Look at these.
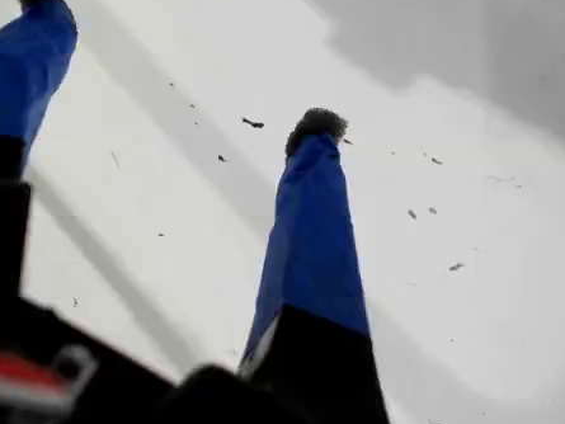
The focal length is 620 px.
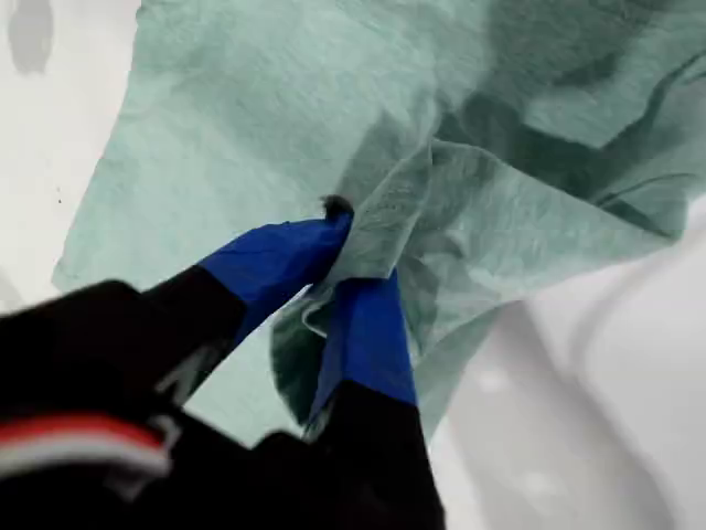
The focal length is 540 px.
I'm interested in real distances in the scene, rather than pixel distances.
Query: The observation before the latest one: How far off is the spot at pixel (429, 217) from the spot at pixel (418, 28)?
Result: 7.1 cm
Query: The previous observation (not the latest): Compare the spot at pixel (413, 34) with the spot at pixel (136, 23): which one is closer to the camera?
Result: the spot at pixel (413, 34)
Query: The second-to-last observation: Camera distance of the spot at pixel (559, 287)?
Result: 21.2 cm
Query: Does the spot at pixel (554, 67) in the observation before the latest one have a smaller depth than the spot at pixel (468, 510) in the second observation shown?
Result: yep
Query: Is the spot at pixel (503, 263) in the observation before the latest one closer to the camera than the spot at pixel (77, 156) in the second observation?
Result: yep
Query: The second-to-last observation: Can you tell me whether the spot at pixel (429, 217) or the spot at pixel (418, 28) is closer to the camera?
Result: the spot at pixel (418, 28)
